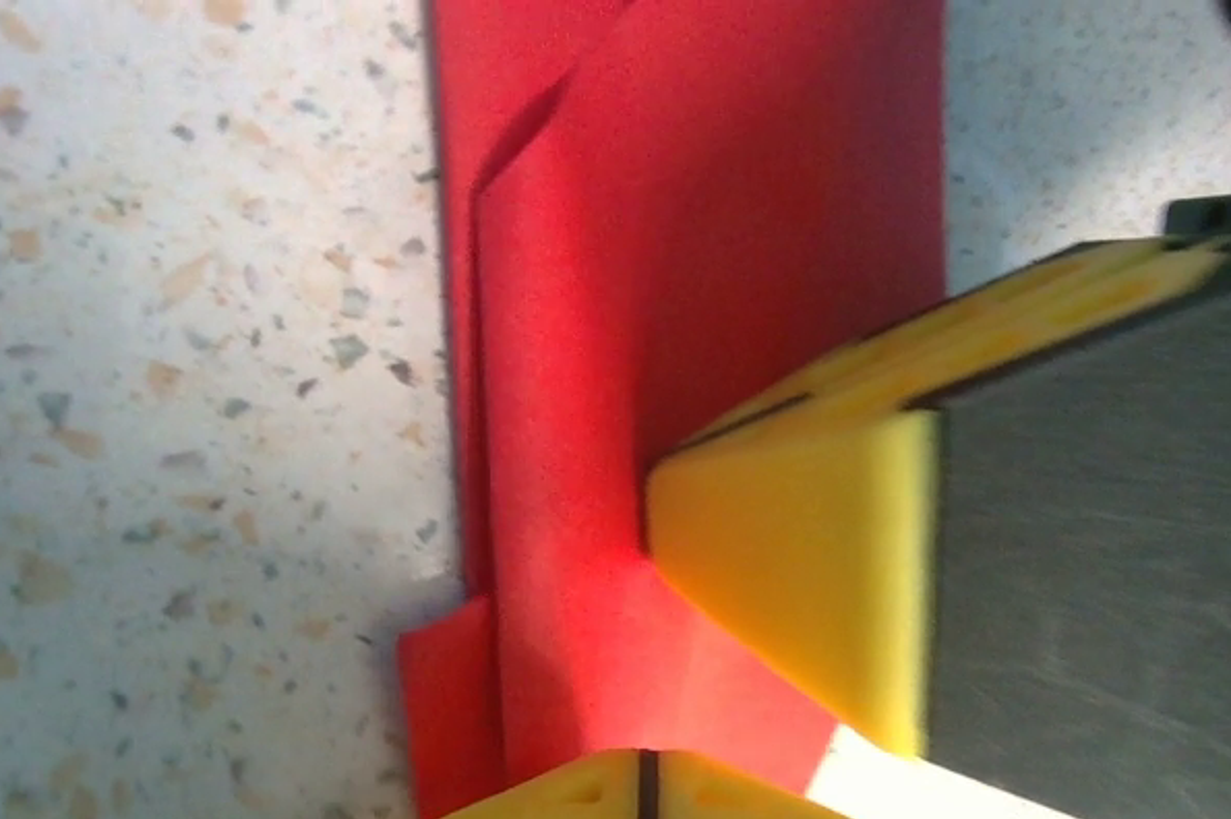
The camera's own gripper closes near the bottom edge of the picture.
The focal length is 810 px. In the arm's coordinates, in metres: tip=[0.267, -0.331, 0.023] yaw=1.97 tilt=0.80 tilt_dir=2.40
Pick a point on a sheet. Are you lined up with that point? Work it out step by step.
Sheet: pixel (681, 309)
Spot straight below the gripper: (592, 757)
Gap right in the image ≈ 0.015 m
Gap up in the image ≈ 0.056 m
Image right, in the arm's axes = (cos(yaw), sin(yaw)) = (cos(1.97), sin(1.97)) = (-0.389, 0.921)
Image up, in the arm's axes = (-sin(yaw), cos(yaw)) = (-0.921, -0.389)
Move = gap right × image right + gap up × image up = 0.015 × (-0.389, 0.921) + 0.056 × (-0.921, -0.389) = (-0.057, -0.008) m
Goal = tip + move = (0.267, -0.331) + (-0.057, -0.008) = (0.210, -0.339) m
Distance to move = √((-0.057)² + (-0.008)²) = 0.058 m
Lined up (within 0.02 m)? 0.058 ≥ 0.02, so no
